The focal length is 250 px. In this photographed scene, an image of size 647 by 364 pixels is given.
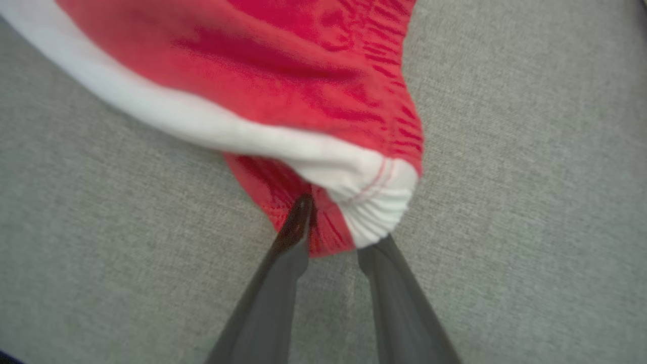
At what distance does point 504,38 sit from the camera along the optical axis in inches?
4.53

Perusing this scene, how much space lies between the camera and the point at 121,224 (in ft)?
0.317

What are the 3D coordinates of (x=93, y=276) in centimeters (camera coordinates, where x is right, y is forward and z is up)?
(-9.3, 9.7, -3.9)

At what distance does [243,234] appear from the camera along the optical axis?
0.097m

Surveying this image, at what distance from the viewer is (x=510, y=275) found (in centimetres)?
9.9

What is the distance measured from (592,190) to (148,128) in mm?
191

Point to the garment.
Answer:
[283,75]

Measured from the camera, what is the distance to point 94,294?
98 mm

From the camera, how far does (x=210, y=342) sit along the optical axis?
0.097 metres

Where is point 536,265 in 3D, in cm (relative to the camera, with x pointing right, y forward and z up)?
(8.8, 10.0, -3.5)

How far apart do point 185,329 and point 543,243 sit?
0.492 feet

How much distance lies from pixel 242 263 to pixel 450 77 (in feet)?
0.385

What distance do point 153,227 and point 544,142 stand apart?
16.8 cm

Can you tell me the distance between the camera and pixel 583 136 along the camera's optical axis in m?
0.109

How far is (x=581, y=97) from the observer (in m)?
0.113
